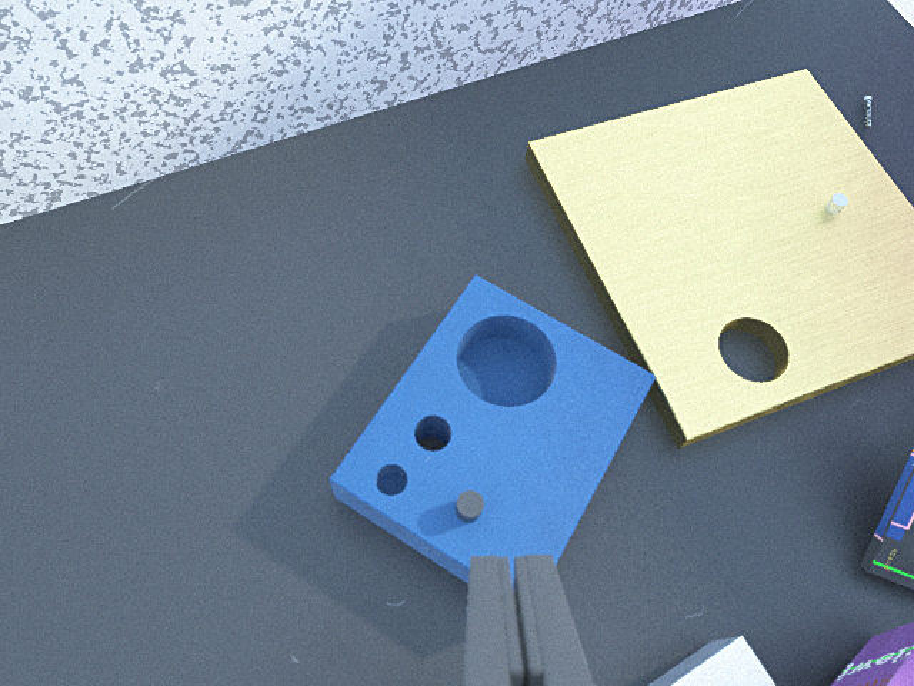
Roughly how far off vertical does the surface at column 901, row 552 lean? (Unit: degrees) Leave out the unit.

58

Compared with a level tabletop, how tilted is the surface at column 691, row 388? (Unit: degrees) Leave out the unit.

0

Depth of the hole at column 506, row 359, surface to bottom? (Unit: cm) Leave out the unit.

2.1

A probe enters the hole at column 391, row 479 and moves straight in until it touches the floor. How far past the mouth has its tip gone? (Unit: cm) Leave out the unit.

1.1

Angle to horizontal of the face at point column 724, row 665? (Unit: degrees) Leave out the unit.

0

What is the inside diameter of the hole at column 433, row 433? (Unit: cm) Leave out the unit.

1.4

